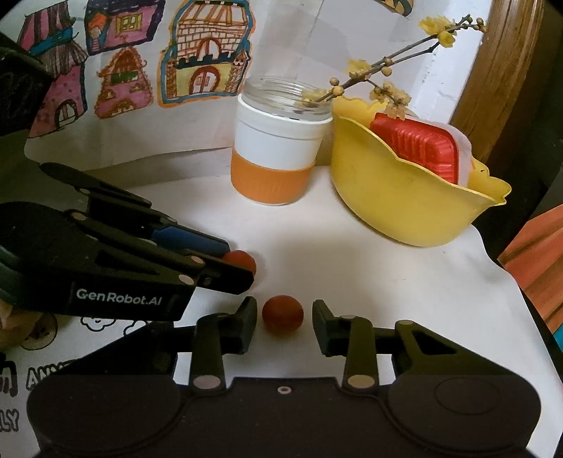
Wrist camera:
1. Looking at this photo, what's the depth of the surface at (351,241)? Give it in cm. No need to be exact.
24
2. Which one's nearer, the surface at (247,197) or the surface at (211,327)?
surface at (211,327)
3. Which is the far one, the surface at (113,152) or the surface at (390,252)?
surface at (390,252)
